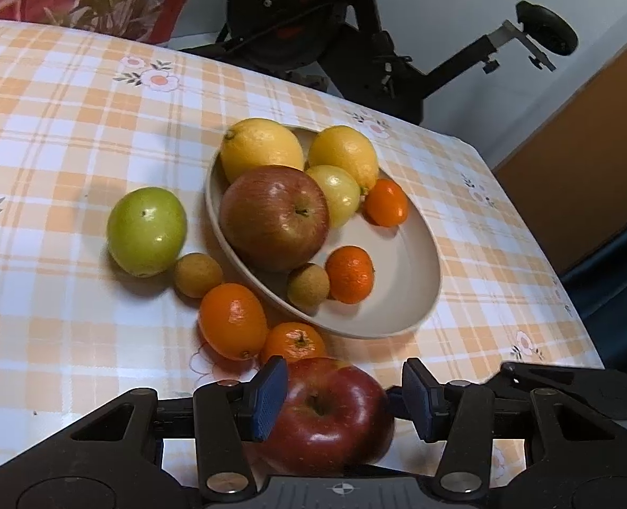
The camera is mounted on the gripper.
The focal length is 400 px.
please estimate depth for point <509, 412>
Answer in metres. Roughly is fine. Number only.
0.09
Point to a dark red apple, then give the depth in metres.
<331, 417>, 0.14 m
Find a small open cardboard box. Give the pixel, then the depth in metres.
Not in the image
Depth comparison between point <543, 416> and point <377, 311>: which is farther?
point <377, 311>
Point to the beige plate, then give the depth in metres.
<405, 295>, 0.30 m
